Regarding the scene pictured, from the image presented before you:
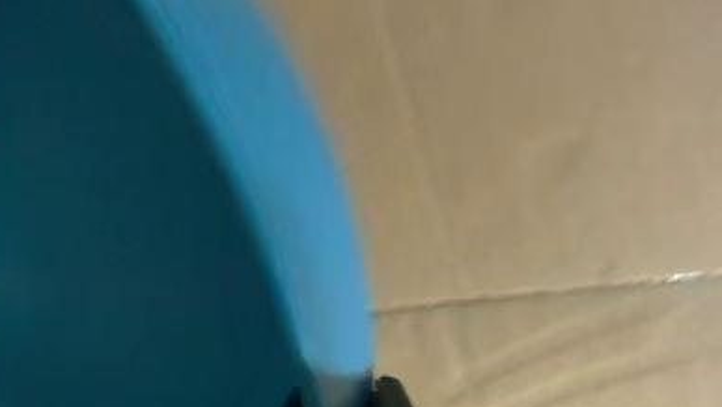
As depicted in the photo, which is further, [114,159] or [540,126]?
[540,126]

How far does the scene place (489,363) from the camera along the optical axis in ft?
1.379

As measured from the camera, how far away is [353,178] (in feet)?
1.373

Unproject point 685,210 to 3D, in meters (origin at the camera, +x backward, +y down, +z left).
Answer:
(-0.344, 0.004, -0.180)

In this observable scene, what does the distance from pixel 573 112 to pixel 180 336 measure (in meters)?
0.288

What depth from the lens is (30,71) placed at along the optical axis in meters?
0.122

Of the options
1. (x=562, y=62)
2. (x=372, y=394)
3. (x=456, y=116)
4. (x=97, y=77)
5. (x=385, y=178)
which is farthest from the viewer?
(x=385, y=178)

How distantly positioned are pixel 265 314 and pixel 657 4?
0.291 m

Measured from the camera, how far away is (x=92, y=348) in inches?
5.15

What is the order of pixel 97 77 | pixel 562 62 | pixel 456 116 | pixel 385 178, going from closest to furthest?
pixel 97 77
pixel 562 62
pixel 456 116
pixel 385 178

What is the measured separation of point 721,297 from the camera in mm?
351

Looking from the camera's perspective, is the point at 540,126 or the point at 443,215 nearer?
the point at 540,126

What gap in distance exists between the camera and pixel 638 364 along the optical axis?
38.1 cm

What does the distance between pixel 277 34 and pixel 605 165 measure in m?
0.224

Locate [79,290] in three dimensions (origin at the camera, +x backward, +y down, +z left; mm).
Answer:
(-130, 19, 62)

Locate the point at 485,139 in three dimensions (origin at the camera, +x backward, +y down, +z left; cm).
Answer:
(-37.6, -3.9, -7.6)

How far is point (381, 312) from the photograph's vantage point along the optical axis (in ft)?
1.445

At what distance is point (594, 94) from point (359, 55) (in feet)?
0.471

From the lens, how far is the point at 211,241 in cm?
12.2

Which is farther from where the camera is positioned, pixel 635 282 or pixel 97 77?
pixel 635 282

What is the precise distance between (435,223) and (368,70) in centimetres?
10.9

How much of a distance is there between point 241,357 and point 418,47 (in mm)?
291

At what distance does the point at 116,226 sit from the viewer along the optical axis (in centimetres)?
12.5
